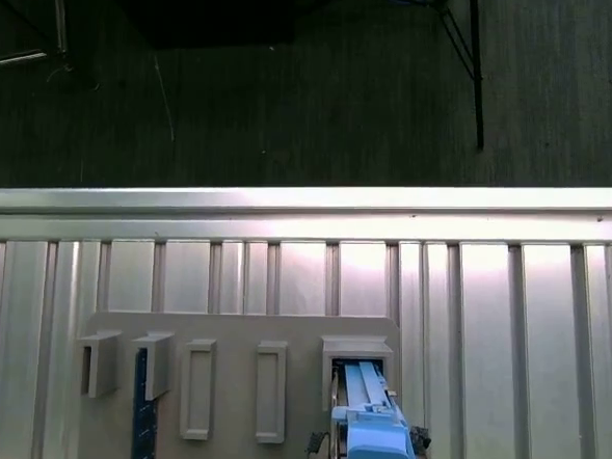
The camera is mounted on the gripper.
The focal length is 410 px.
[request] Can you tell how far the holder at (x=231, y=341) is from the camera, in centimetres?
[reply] The holder at (x=231, y=341) sits about 24.9 centimetres away.
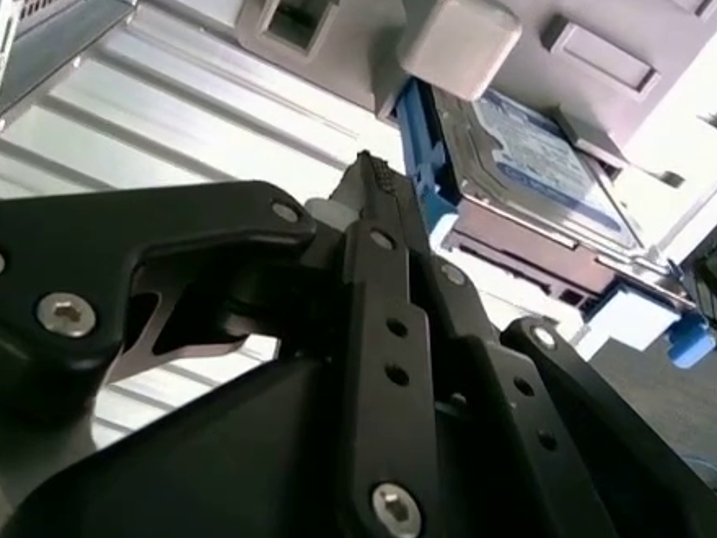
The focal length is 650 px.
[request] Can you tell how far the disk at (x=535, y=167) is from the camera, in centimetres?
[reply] The disk at (x=535, y=167) sits about 26.0 centimetres away.
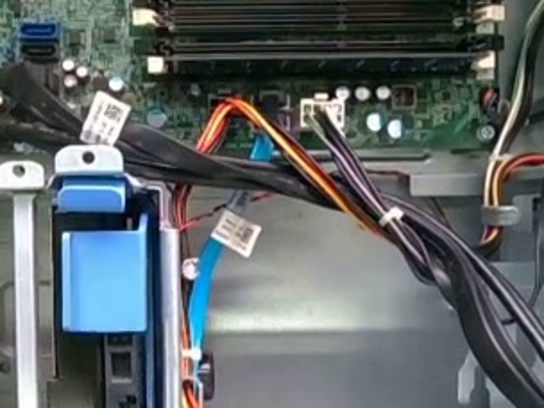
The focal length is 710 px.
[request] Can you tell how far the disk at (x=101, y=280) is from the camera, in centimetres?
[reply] The disk at (x=101, y=280) sits about 17.8 centimetres away.
